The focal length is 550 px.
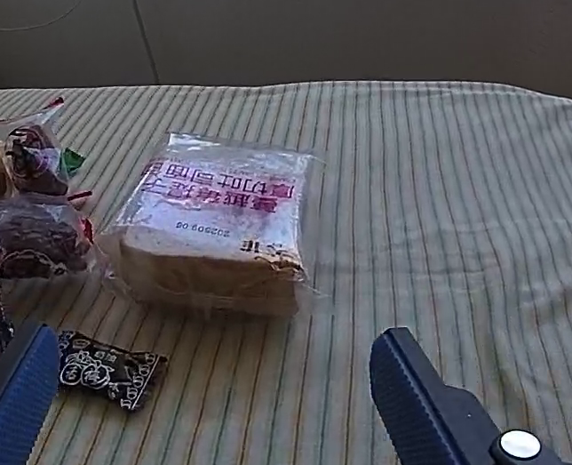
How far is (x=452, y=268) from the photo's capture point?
10.15 inches

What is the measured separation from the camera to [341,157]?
1.107 feet

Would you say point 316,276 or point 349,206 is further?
point 349,206

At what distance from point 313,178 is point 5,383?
25.4cm

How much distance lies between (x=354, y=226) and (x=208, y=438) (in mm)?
139

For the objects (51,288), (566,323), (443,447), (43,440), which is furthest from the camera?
(51,288)

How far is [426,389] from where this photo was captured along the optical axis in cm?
9.1

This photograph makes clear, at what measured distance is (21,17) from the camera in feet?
2.38

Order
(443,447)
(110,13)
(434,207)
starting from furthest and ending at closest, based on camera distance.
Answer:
1. (110,13)
2. (434,207)
3. (443,447)

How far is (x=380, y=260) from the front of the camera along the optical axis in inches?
10.42

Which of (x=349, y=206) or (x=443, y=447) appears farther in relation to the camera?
(x=349, y=206)

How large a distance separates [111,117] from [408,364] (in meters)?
0.34

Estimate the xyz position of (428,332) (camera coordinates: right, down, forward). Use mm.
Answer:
(62, 43, 228)

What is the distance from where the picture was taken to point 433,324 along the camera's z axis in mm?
231

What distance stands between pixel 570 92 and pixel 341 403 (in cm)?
73.7

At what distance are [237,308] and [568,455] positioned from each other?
14.7cm

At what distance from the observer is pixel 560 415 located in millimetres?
191

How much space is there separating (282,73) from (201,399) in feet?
2.04

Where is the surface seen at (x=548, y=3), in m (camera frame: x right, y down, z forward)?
(0.383, -0.311, 0.663)

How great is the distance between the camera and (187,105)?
40.0 cm

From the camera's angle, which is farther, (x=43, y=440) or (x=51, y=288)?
(x=51, y=288)

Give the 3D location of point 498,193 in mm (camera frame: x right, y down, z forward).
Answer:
(126, -21, 306)

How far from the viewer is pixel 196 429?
191 millimetres
